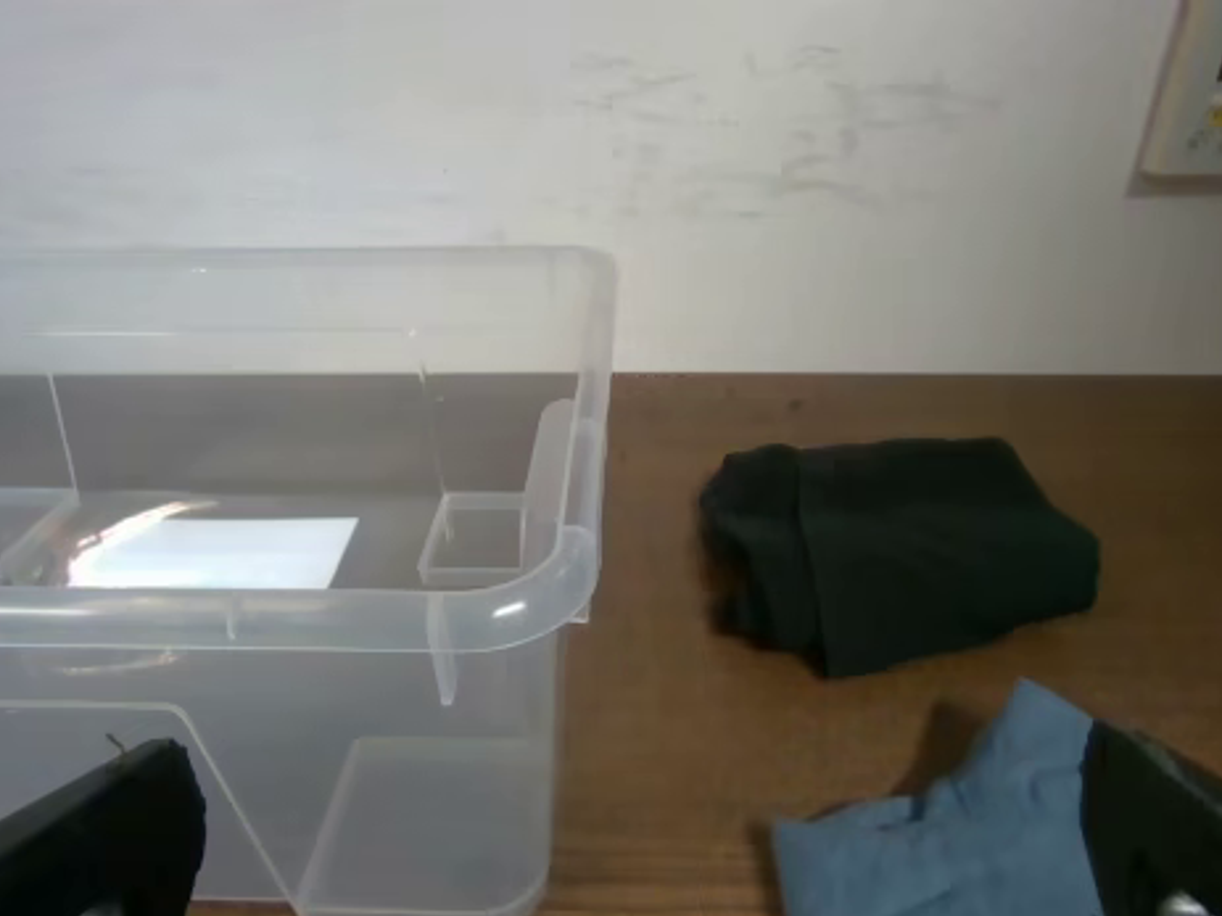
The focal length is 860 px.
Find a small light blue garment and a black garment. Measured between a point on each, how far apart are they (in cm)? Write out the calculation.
Small light blue garment: pixel (956, 832), depth ≈ 25.1 cm
Black garment: pixel (903, 553), depth ≈ 35.4 cm
Gap in the image plane ≈ 7.6 cm
Depth gap = 35.4 − 25.1 = 10.3 cm
Straight-line distance = √(gap in the image plane² + depth gap²) = √(7.6² + 10.3²) = 12.8 cm
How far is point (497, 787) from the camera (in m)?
0.229
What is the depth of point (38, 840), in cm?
7.0
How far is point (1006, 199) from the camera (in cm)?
55.3
